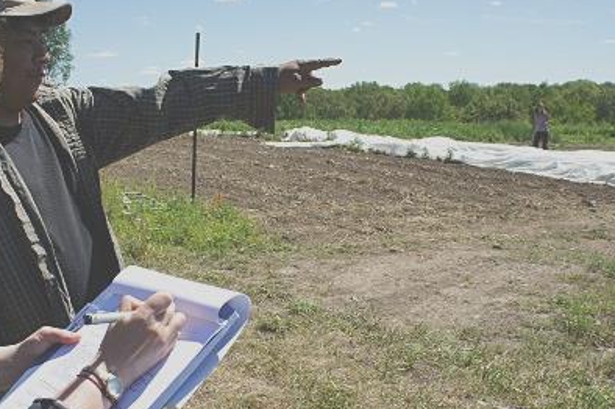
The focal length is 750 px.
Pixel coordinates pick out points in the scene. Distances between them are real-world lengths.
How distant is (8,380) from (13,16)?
34.4 inches

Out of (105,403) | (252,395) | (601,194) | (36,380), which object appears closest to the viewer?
(105,403)

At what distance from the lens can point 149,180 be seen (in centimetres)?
1413

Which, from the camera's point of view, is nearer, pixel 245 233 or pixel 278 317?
pixel 278 317

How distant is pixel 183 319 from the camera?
135cm

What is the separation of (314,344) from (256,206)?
21.7 ft

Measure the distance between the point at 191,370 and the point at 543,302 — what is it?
5416 millimetres

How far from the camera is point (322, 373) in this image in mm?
4509

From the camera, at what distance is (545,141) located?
77.4 feet

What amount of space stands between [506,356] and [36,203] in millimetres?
3710

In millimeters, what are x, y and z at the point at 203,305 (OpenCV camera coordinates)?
(-204, 198, 1462)

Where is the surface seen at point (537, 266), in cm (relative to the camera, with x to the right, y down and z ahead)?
(232, 63, 776)

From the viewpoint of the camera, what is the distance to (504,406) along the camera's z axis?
4.10 m

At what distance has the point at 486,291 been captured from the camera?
264 inches

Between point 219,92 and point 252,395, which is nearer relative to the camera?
point 219,92

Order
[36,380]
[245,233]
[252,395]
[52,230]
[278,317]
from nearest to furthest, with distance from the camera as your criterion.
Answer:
[36,380], [52,230], [252,395], [278,317], [245,233]

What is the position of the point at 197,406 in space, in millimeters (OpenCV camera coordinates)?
(-603, 1108, 4040)

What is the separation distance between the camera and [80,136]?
7.05 feet

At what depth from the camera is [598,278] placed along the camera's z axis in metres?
7.21

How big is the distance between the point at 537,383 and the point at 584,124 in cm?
3842

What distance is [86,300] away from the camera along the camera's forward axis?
204 cm

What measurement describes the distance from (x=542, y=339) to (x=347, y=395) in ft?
5.90

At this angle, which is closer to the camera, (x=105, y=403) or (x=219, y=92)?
(x=105, y=403)
